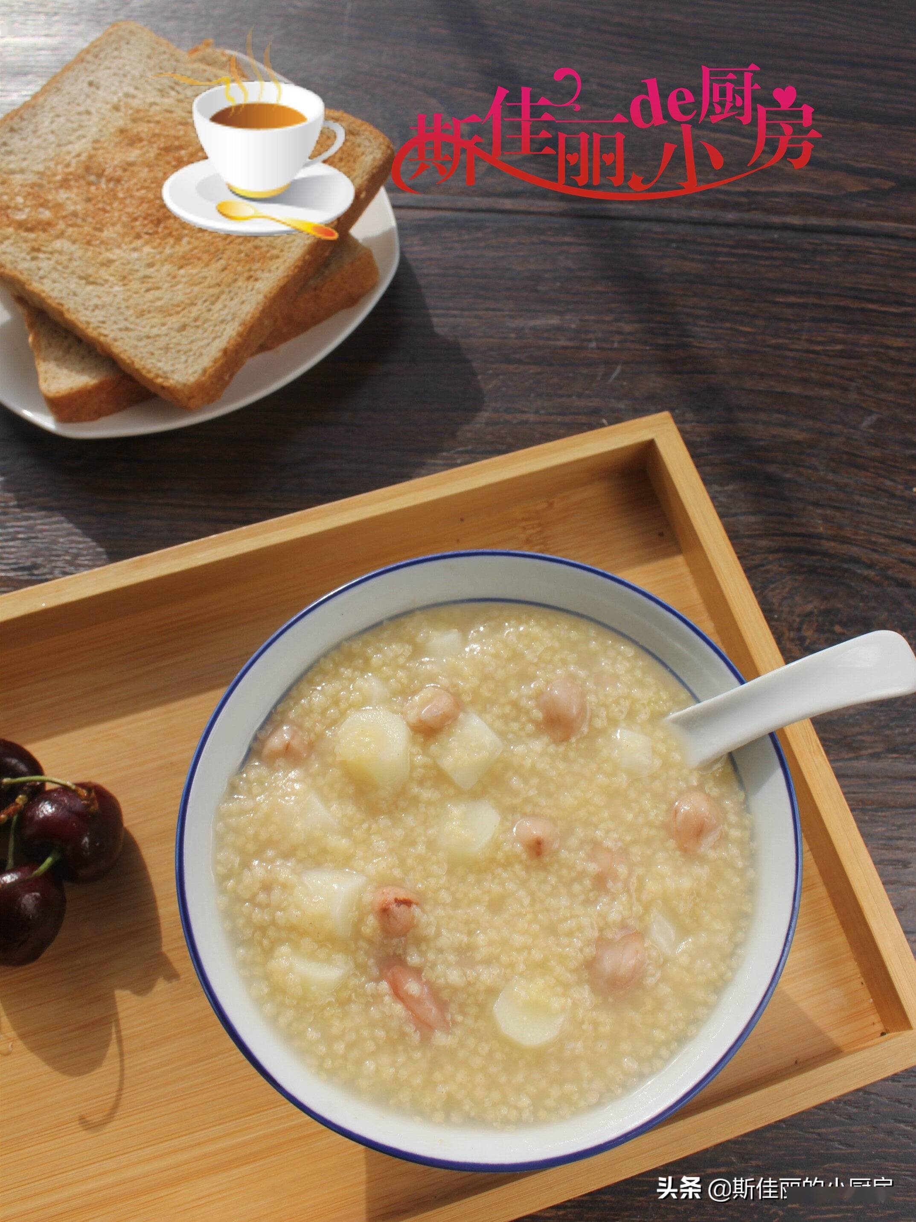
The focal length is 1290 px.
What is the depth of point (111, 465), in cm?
40.0
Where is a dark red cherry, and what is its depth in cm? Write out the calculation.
Pixel: (74, 830)
Opposite edges: (20, 818), (122, 841)
Span in the image = √((122 - 20)² + (841 - 818)²) = 105 px
Actual span ≈ 2.6 cm
Distance = focal length · actual span / span in the image = 1290 · 2.6 / 105 = 31.9 cm
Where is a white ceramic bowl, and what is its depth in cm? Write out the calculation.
Pixel: (367, 615)
Opposite edges: (367, 576), (616, 1143)
Span in the image = √((616 - 367)² + (1143 - 576)²) = 619 px
Actual span ≈ 15.1 cm
Distance = focal length · actual span / span in the image = 1290 · 15.1 / 619 = 31.5 cm
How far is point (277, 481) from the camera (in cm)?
40.2
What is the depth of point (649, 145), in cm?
45.6
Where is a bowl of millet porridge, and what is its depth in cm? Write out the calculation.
Pixel: (485, 864)
Opposite edges: (289, 625), (685, 1099)
Span in the image = √((685 - 289)² + (1099 - 625)²) = 618 px
Actual span ≈ 15.2 cm
Distance = focal length · actual span / span in the image = 1290 · 15.2 / 618 = 31.7 cm
